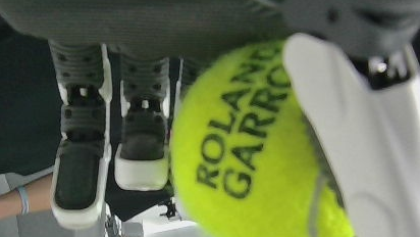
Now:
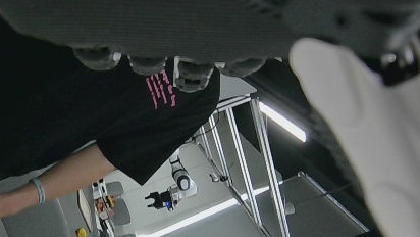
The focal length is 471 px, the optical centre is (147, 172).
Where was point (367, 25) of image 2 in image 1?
on the gripper
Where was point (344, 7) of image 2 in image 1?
on the gripper
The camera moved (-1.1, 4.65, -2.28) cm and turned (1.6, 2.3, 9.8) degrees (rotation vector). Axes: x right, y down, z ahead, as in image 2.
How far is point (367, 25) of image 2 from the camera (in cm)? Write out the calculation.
Same point in image 1: it moves with the camera, so can't triangulate
Depth by eye: about 8.4 cm
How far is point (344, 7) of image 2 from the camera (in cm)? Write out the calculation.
Same point in image 1: it moves with the camera, so can't triangulate
Depth by eye: about 8.1 cm
